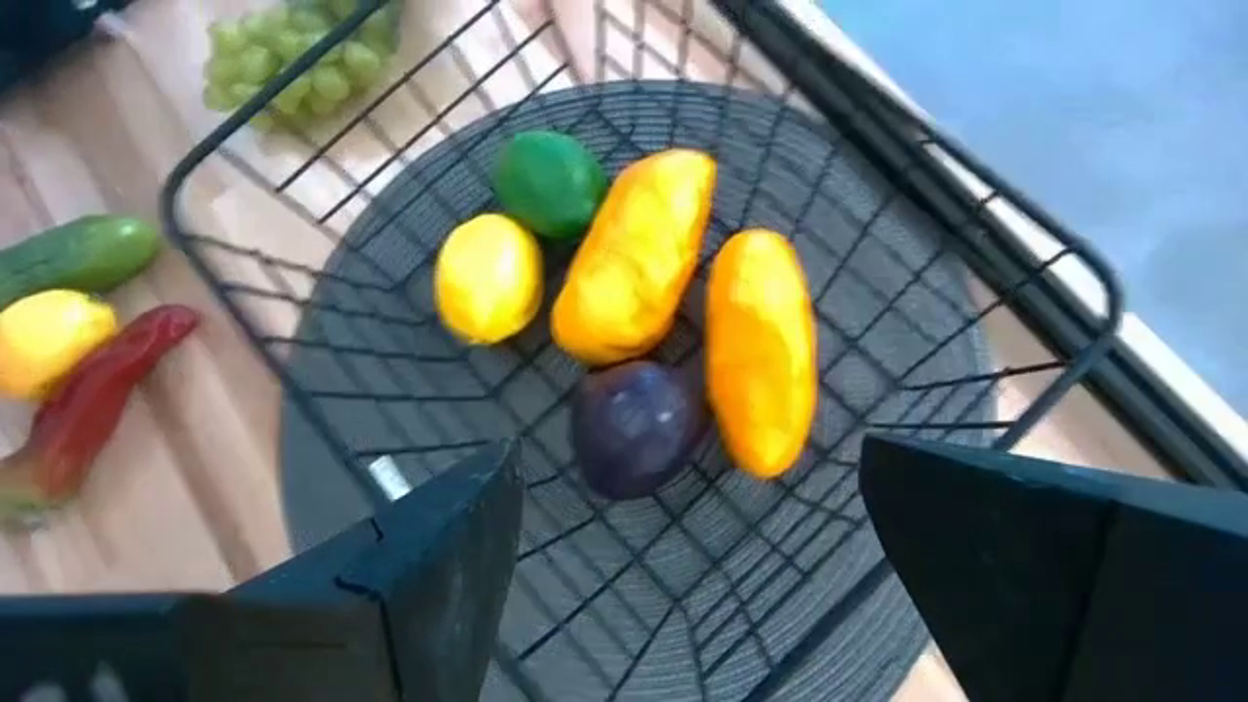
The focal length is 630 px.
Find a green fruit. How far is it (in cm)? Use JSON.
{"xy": [548, 174], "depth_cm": 31.1}
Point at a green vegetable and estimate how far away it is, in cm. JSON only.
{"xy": [92, 252], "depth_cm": 34.7}
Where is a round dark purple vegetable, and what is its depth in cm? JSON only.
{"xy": [638, 408], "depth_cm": 26.7}
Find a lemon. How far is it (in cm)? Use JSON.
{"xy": [488, 270], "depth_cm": 30.4}
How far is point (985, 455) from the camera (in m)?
0.085
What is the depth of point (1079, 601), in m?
0.060
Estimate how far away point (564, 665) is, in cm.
30.4
